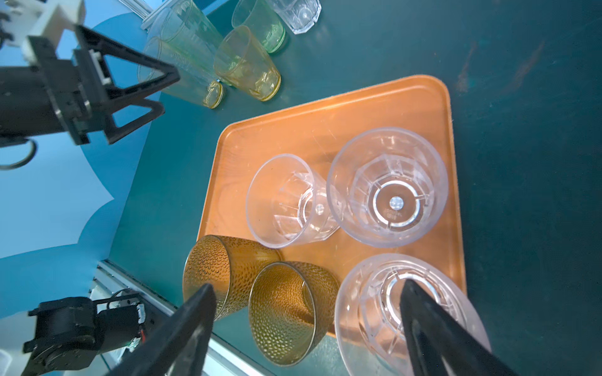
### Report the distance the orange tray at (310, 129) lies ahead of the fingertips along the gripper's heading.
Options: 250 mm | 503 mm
250 mm

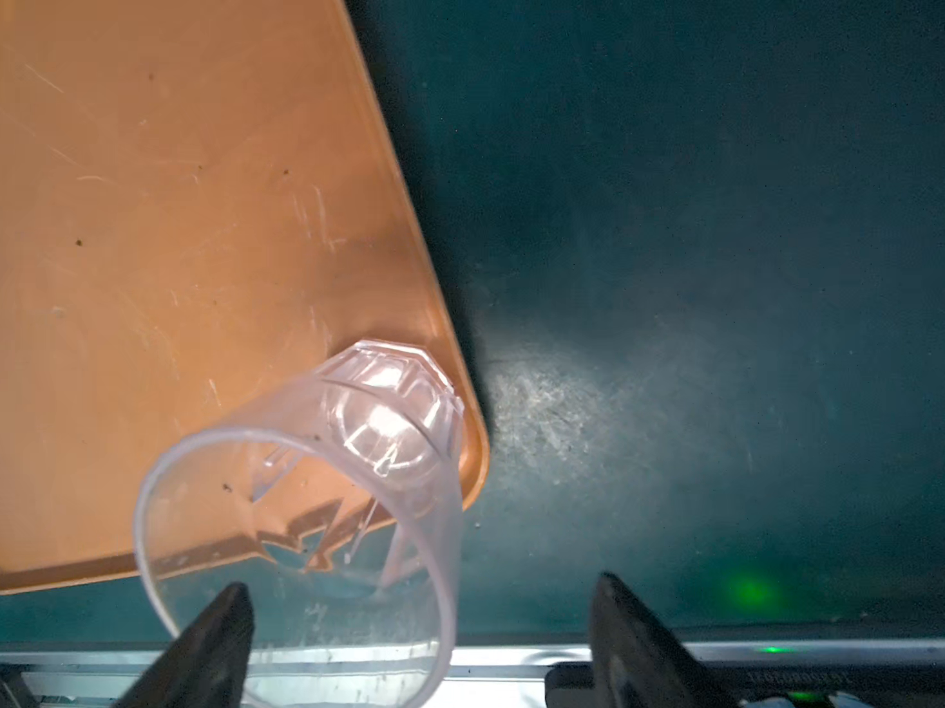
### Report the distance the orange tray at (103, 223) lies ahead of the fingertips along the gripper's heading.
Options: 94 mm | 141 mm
141 mm

